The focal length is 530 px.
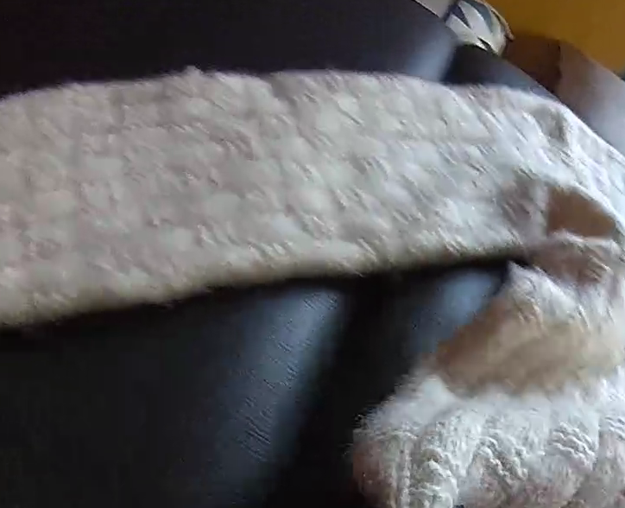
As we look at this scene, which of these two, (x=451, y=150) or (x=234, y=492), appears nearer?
(x=234, y=492)

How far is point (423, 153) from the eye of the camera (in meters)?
0.199

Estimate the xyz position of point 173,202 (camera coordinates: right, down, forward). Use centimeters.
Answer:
(-4.5, -1.8, 16.8)

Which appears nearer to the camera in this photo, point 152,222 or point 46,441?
point 46,441

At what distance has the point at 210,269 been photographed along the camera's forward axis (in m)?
0.159

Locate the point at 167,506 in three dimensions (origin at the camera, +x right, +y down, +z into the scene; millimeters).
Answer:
(-40, 63, 124)

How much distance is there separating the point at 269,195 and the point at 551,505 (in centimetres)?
12.6

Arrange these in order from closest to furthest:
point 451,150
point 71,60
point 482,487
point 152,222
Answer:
point 482,487
point 152,222
point 451,150
point 71,60

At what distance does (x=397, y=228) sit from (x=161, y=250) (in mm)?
76

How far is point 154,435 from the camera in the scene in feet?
0.439

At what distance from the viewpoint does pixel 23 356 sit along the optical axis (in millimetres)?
143

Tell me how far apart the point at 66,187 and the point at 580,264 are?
0.578ft

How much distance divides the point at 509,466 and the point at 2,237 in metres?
0.167

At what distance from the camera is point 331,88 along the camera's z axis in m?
0.206

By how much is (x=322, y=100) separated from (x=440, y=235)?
0.071 meters

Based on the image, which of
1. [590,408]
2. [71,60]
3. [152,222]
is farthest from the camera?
[71,60]

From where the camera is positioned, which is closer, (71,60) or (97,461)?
(97,461)

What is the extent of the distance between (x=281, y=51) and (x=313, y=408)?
204 mm

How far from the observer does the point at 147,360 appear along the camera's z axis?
0.477ft

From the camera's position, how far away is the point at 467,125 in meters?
0.213

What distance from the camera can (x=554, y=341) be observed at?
142 millimetres

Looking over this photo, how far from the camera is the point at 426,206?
0.606ft

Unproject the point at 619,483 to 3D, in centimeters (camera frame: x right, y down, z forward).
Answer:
(8.4, 6.0, 11.8)
